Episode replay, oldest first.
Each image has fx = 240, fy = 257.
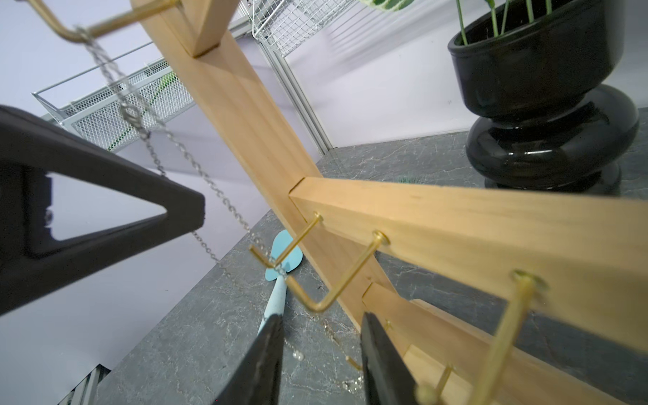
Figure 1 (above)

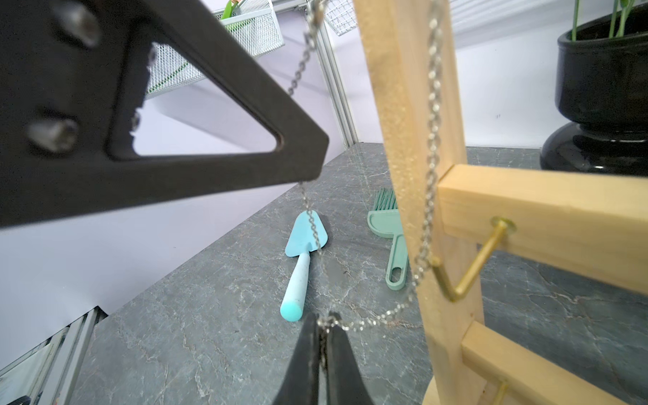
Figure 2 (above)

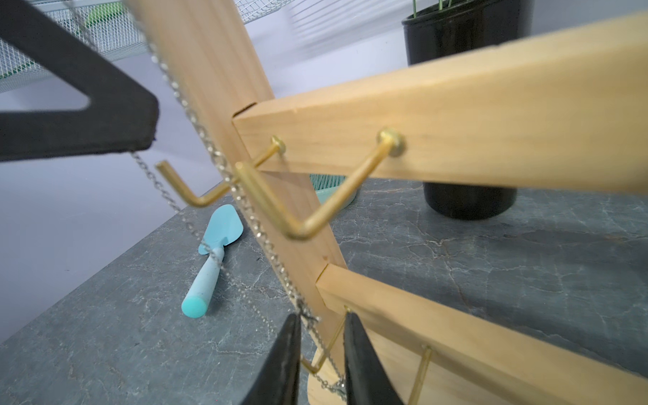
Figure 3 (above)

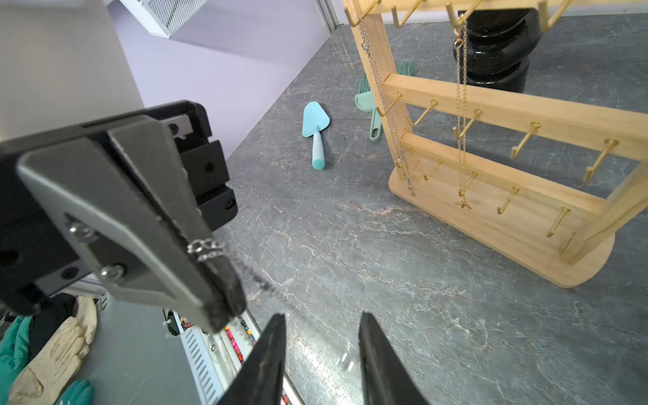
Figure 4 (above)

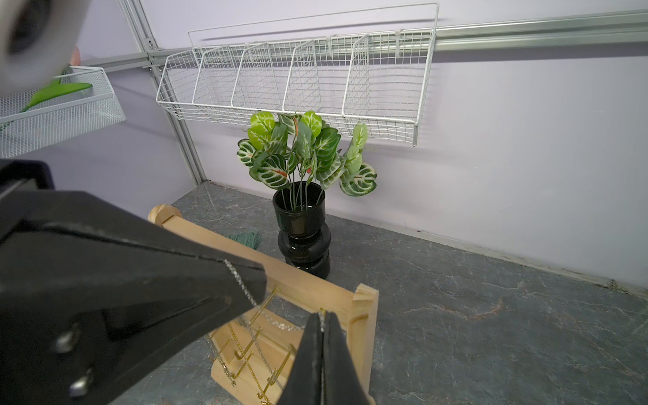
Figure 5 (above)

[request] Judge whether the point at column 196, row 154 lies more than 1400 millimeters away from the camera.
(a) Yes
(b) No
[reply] (b) No
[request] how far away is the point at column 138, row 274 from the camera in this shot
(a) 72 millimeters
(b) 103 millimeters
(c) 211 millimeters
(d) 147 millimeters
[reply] (a) 72 millimeters
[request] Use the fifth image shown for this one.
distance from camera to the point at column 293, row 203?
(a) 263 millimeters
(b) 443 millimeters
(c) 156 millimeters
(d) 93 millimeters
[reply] (b) 443 millimeters
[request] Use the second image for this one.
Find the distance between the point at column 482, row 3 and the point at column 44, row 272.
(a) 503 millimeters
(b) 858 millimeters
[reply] (b) 858 millimeters
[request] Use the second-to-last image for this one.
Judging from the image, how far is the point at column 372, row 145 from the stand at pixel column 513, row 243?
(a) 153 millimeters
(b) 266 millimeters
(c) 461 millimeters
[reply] (b) 266 millimeters
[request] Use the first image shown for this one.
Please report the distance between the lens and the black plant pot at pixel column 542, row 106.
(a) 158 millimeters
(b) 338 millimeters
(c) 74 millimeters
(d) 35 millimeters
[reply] (a) 158 millimeters
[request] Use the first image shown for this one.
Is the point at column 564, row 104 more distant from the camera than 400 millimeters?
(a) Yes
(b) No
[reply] (b) No
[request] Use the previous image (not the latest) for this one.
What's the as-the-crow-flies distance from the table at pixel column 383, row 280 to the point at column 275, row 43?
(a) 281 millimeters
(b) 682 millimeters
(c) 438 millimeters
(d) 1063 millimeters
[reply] (b) 682 millimeters
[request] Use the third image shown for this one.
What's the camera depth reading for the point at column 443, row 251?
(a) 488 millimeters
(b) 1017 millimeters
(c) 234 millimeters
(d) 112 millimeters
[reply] (c) 234 millimeters
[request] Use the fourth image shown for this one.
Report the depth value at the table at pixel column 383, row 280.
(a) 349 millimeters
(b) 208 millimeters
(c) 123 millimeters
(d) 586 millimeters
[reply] (a) 349 millimeters
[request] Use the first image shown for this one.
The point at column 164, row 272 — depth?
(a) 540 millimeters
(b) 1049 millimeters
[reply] (a) 540 millimeters
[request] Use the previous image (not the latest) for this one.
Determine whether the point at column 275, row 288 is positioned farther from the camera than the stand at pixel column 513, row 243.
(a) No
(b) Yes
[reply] (b) Yes
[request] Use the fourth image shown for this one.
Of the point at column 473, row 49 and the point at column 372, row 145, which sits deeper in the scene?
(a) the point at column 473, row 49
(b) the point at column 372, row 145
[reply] (b) the point at column 372, row 145
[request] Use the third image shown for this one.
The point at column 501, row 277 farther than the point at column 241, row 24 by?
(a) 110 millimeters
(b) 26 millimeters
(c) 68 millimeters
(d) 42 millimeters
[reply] (a) 110 millimeters
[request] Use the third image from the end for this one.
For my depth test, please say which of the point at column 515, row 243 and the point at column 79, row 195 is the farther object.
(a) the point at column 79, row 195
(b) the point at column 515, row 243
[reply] (a) the point at column 79, row 195
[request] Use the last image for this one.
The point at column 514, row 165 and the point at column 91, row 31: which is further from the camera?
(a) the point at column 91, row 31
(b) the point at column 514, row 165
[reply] (a) the point at column 91, row 31
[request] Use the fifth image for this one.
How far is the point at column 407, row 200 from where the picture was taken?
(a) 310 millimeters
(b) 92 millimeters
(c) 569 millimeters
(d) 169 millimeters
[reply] (c) 569 millimeters
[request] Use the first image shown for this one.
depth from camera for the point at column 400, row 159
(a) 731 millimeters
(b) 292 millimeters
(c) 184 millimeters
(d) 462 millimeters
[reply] (d) 462 millimeters
